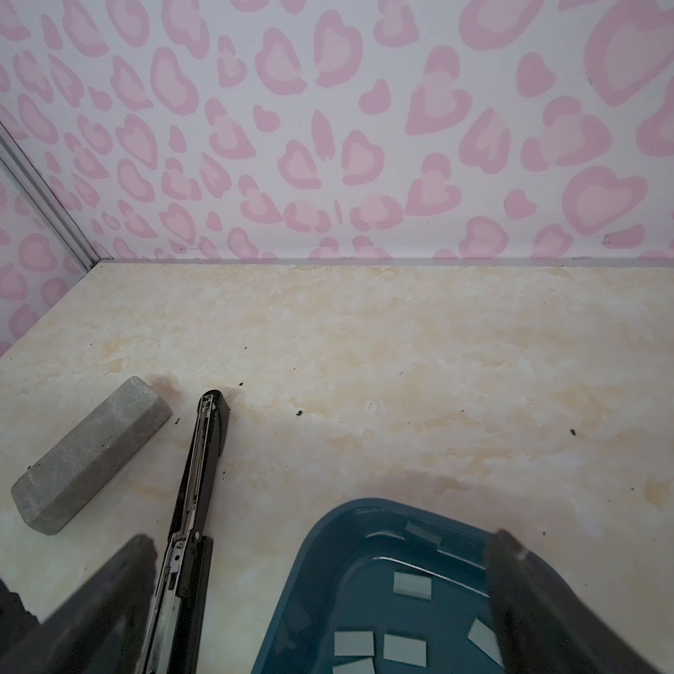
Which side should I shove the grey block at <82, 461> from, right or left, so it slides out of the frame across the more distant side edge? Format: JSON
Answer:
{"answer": "left"}
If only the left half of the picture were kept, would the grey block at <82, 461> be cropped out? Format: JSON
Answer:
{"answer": "no"}
